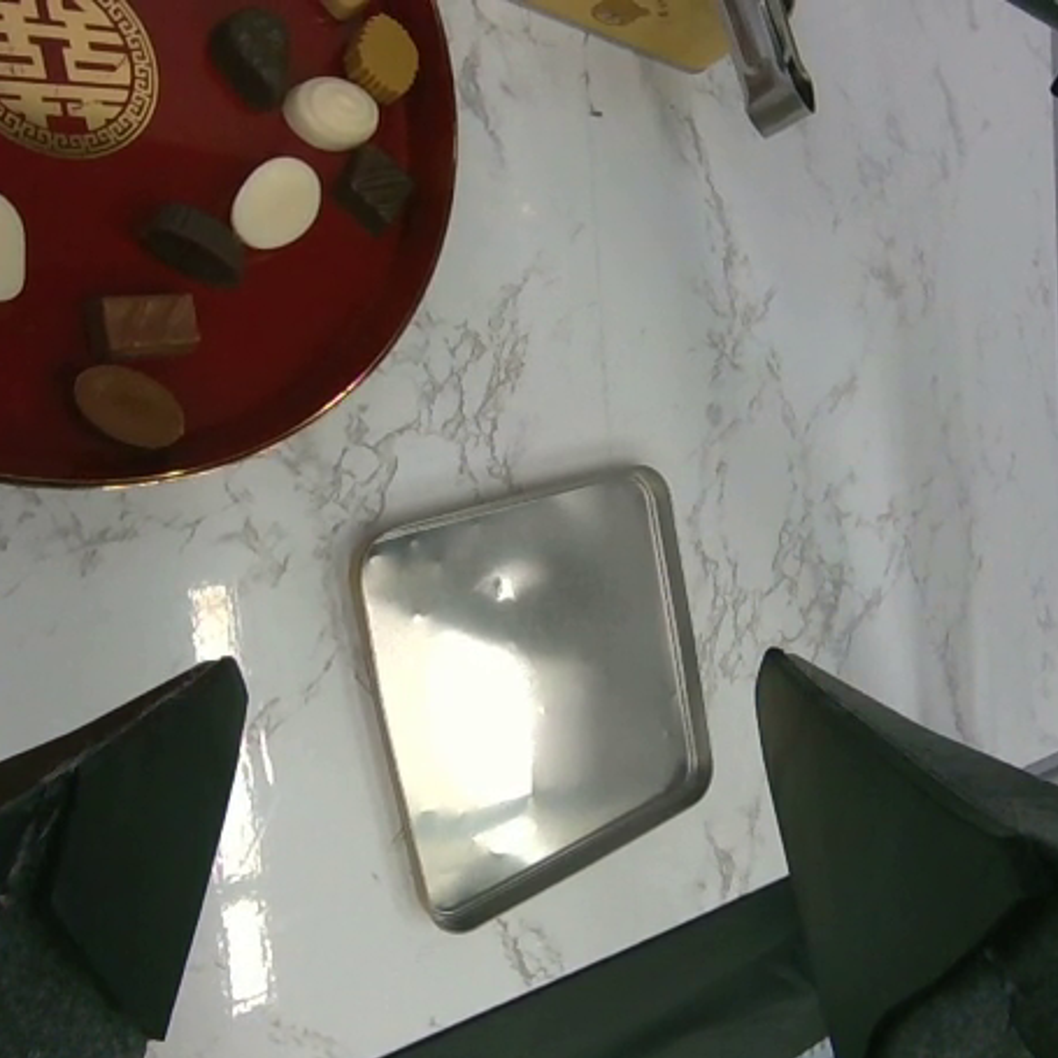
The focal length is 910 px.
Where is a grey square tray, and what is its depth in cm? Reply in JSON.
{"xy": [529, 628], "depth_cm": 43.7}
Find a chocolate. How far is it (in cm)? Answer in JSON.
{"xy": [131, 326], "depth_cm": 31.2}
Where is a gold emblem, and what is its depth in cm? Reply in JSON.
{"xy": [59, 75], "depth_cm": 31.2}
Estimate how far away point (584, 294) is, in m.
0.456
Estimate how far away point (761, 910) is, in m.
0.541
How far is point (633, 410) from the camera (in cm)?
47.6
